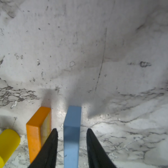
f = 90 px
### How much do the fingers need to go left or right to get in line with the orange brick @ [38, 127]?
Seen from the wrist camera, the orange brick @ [38, 127] is offset from the fingertips by 31 millimetres to the left.

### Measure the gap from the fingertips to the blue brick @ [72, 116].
The blue brick @ [72, 116] is located 19 millimetres from the end effector's fingertips.

